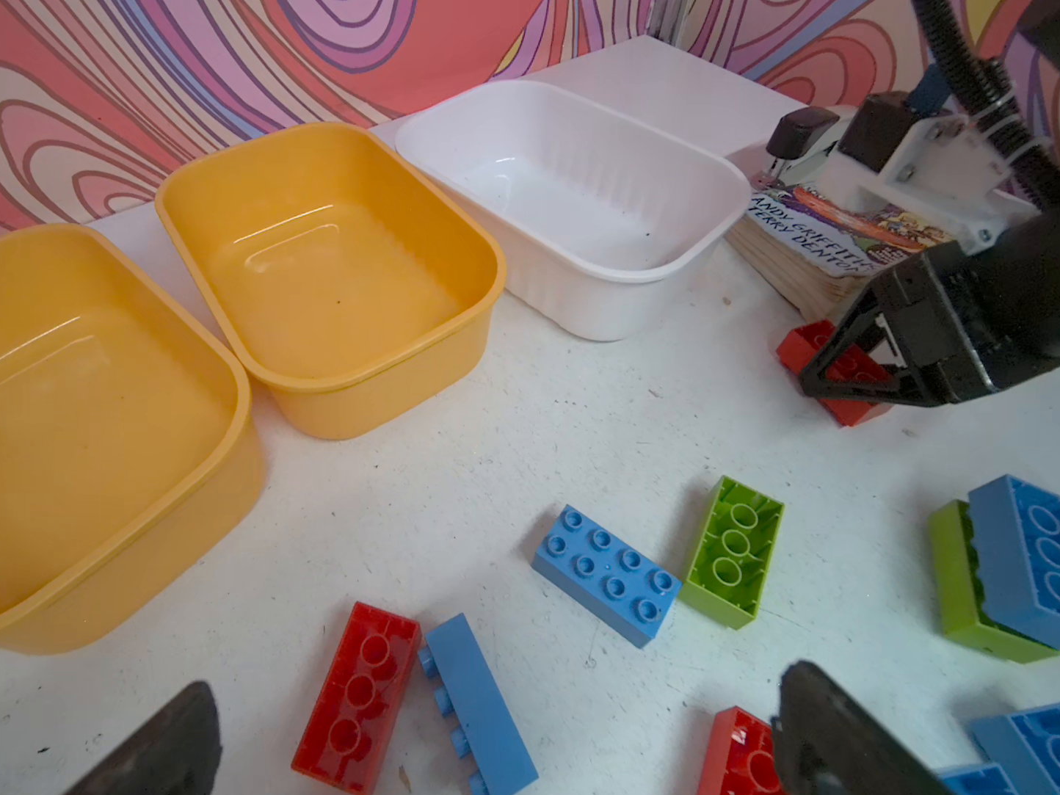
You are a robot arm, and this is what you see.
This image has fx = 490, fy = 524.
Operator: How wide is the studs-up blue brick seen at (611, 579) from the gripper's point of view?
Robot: Roughly 3.5 cm
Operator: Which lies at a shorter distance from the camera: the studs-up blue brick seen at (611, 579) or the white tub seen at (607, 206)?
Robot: The studs-up blue brick
